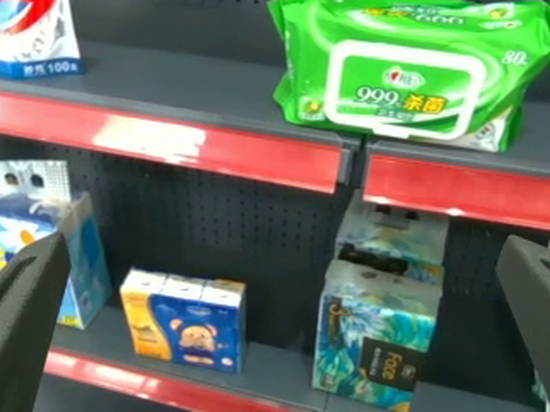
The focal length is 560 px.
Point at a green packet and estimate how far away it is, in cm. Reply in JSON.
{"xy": [414, 65], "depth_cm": 42.2}
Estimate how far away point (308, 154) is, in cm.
48.3
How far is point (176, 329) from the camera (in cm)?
73.0
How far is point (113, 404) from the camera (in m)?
1.120
